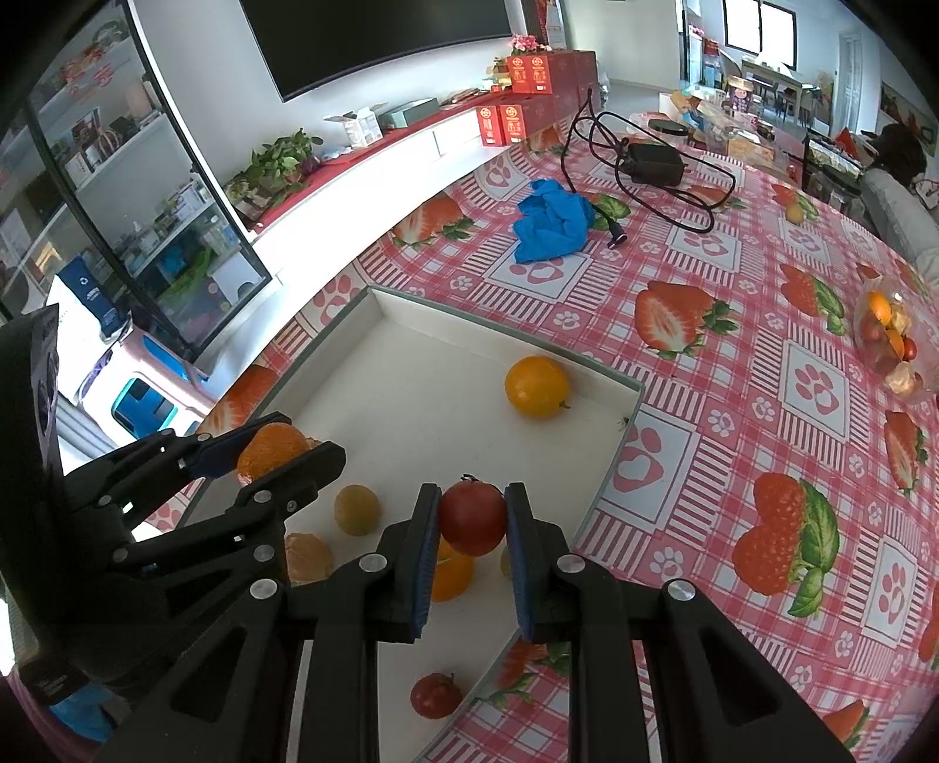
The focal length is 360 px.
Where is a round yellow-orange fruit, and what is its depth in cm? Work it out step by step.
Position in the image: (536, 382)
Edges: (523, 358), (552, 416)
Apparent size = √((552 - 523)² + (416 - 358)²) = 65 px
Real size ≈ 3.6 cm
Depth = focal length · real size / apparent size = 360 · 3.6 / 65 = 19.9 cm
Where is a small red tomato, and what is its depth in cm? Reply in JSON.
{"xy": [435, 695], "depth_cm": 12.5}
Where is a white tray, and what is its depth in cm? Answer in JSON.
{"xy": [402, 377], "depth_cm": 24.5}
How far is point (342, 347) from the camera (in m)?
0.259
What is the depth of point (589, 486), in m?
0.184
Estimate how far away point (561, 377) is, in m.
0.192
